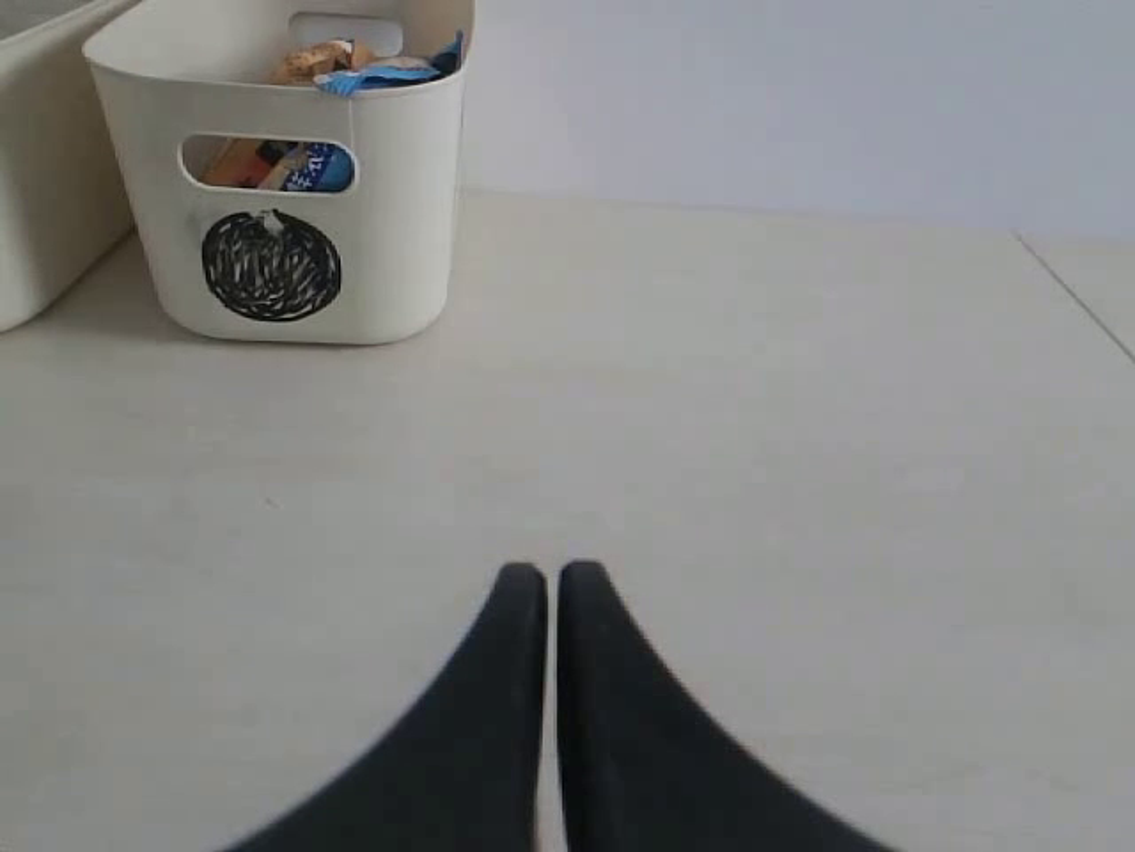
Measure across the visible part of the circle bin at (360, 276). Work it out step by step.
Physical size ≈ 15.6 cm
Edges: (123, 172), (456, 172)
Size in pixels = 456 - 123 = 333 px
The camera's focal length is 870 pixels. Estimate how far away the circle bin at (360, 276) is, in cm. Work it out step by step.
Depth = focal length × physical size / size in pixels = 870 × 15.6 / 333 = 40.8 cm
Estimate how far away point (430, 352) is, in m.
0.480
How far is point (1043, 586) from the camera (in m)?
0.373
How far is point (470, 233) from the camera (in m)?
0.600
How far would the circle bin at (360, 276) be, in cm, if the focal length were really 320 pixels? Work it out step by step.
Depth = focal length × physical size / size in pixels = 320 × 15.6 / 333 = 15.0 cm
